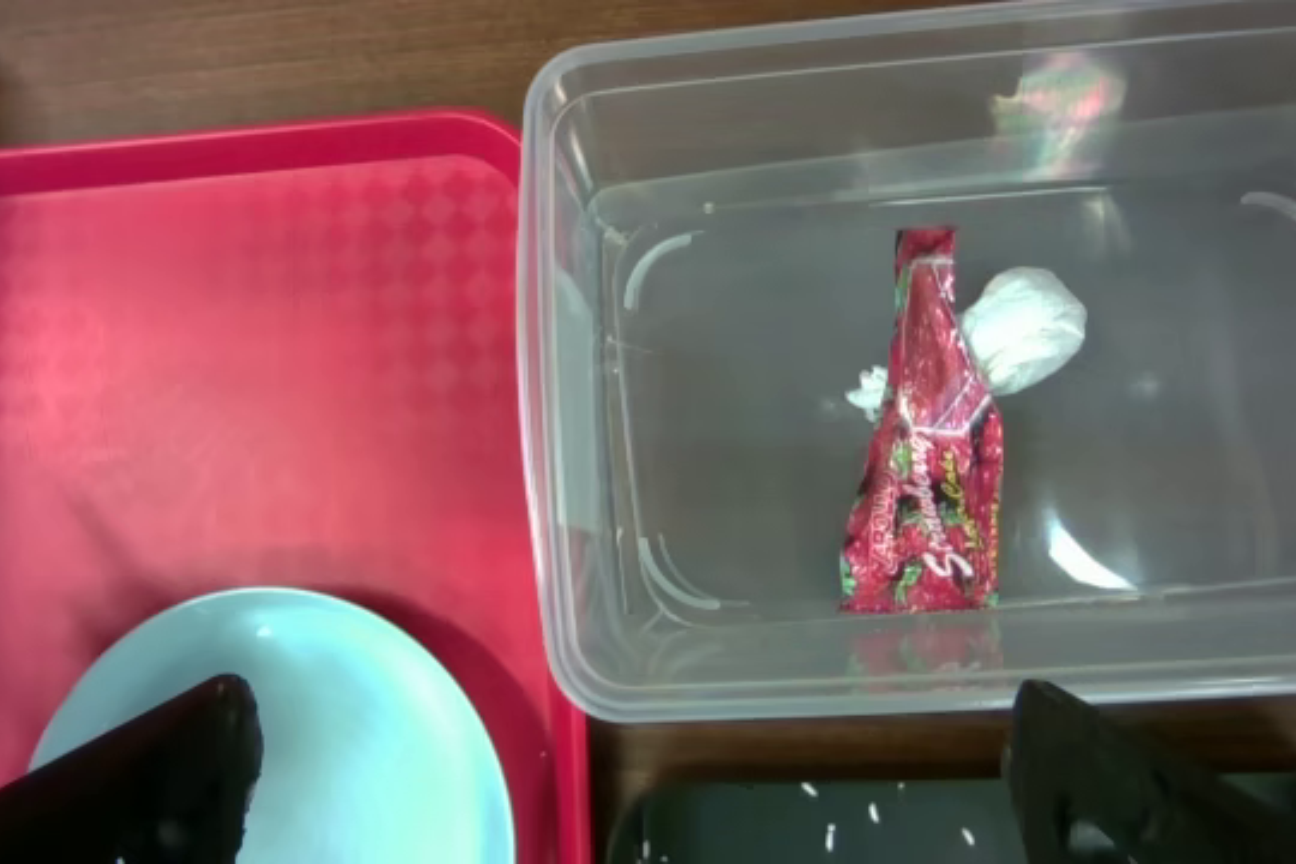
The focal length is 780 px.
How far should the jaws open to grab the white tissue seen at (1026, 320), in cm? 4.1 cm
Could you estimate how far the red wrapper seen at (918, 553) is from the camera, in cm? 27.1 cm
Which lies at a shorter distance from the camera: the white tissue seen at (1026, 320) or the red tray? the white tissue
